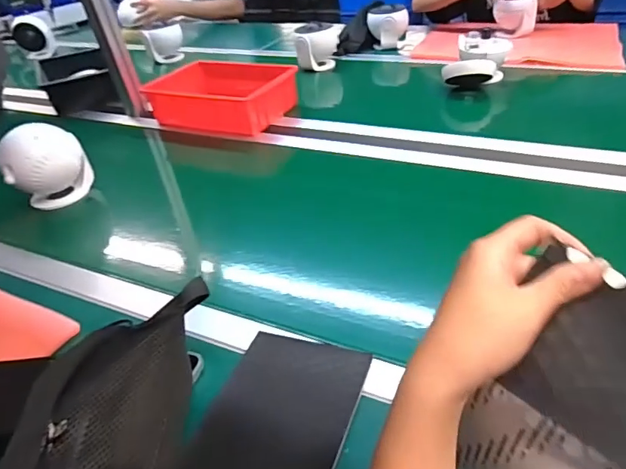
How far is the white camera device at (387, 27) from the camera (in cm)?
136.9
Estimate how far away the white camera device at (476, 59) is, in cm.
106.7
